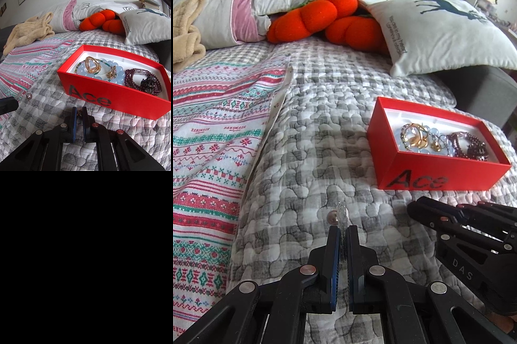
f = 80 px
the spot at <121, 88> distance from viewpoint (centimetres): 8.2
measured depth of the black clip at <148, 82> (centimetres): 8.8
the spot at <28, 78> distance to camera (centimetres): 25.1
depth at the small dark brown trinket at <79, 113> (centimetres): 11.9
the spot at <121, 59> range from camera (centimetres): 14.1
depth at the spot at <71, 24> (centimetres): 60.1
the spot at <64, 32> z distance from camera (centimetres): 68.0
